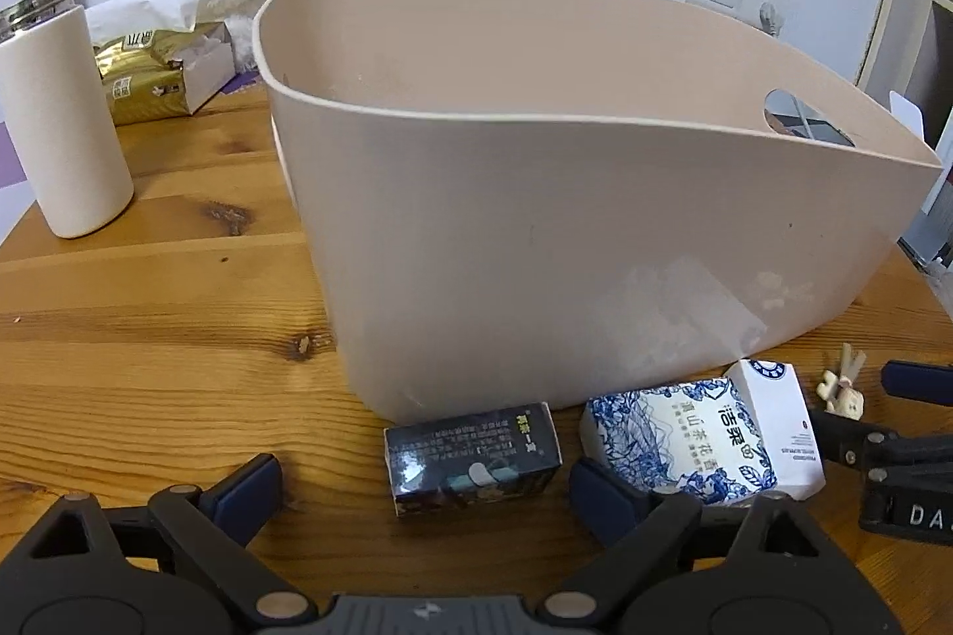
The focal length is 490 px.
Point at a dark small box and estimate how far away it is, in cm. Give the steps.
Position in the image: (505, 454)
Edge pixels: (389, 473), (558, 445)
Size in the image = √((558 − 389)² + (473 − 445)²) = 171 px
Real size ≈ 5.0 cm
Depth = focal length × real size ÷ size in the image = 490 × 5.0 ÷ 171 = 14.3 cm
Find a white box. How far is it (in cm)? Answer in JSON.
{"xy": [768, 385], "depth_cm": 16.5}
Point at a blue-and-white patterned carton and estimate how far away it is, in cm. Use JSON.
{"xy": [691, 439], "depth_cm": 14.2}
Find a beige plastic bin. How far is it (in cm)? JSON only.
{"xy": [545, 187], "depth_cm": 8.1}
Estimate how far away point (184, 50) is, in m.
0.320
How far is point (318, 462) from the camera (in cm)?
16.1
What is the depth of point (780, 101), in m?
0.557
